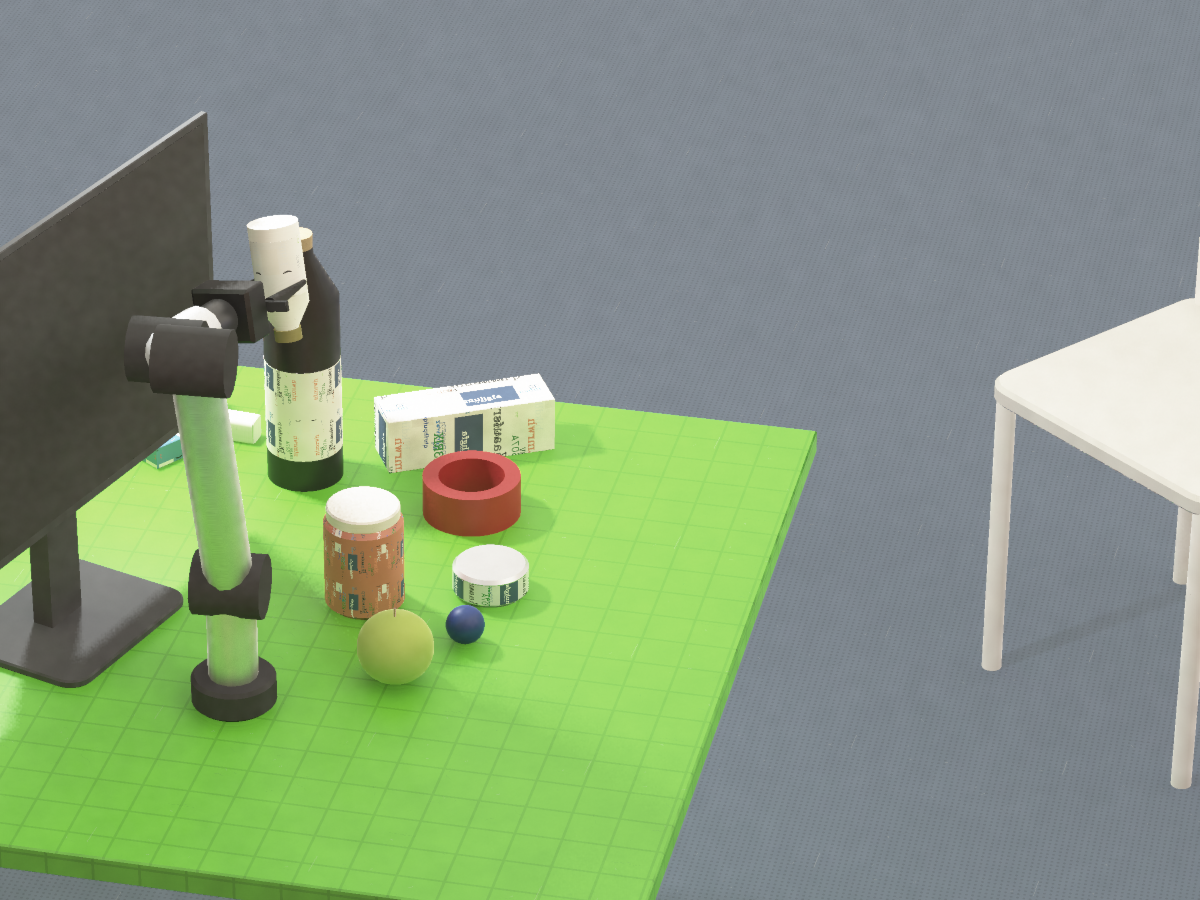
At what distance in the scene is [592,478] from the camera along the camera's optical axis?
214.25 inches

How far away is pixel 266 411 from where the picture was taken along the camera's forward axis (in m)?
5.39

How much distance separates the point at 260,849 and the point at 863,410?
2.69m

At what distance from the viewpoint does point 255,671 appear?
16.393 ft

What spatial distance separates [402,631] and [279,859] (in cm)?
34.9

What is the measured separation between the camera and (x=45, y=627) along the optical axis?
16.843ft

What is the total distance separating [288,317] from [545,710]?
0.51m

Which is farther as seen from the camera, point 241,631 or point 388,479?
point 388,479

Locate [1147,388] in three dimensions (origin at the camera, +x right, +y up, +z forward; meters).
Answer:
(0.750, 0.084, 6.444)

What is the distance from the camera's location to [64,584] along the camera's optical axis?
5131mm

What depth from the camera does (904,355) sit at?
24.539 ft

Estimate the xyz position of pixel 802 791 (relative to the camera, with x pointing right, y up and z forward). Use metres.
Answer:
(0.276, -0.465, 6.405)

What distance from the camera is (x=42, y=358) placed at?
195.15 inches

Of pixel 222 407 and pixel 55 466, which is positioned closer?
pixel 222 407

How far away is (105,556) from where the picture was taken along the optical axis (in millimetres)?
5283

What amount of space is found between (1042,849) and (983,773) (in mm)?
193

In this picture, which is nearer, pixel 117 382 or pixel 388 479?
pixel 117 382

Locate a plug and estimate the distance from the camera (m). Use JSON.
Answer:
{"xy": [245, 426], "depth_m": 5.492}
